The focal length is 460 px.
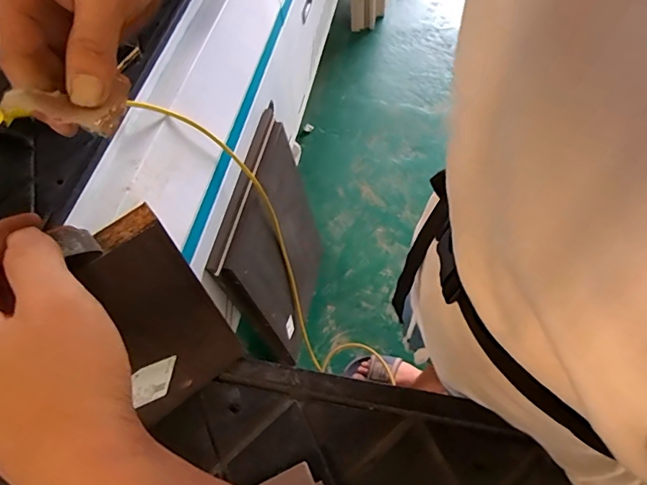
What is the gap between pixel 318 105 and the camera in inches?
73.09

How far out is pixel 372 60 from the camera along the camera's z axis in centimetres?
201.8

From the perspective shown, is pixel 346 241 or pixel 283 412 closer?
pixel 283 412

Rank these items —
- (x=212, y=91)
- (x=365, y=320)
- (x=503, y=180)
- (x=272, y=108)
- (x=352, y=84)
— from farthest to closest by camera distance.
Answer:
1. (x=352, y=84)
2. (x=365, y=320)
3. (x=272, y=108)
4. (x=212, y=91)
5. (x=503, y=180)

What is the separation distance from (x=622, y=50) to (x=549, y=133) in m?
0.049

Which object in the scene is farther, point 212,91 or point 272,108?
point 272,108

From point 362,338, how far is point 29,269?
1.227m

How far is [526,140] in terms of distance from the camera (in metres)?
0.244

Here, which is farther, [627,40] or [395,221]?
[395,221]

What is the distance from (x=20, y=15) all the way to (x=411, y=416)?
421 millimetres

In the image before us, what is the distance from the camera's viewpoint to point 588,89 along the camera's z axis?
0.208m

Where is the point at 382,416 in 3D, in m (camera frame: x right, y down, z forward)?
(0.055, 0.163, 0.437)

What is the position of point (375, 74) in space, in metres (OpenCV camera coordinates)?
(0.217, -0.715, 1.978)

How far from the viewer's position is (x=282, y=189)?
1.115 meters

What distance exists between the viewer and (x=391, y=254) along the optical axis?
1520 mm

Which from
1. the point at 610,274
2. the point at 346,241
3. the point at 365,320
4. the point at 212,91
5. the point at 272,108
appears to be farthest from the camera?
the point at 346,241

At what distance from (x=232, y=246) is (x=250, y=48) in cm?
42.6

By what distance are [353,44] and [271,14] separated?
3.592 feet

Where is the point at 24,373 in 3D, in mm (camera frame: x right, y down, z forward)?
(-116, 51, 174)

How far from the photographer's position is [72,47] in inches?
9.34

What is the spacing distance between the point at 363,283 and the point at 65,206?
999 mm

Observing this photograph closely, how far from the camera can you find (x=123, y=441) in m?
0.180

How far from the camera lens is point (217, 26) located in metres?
0.867
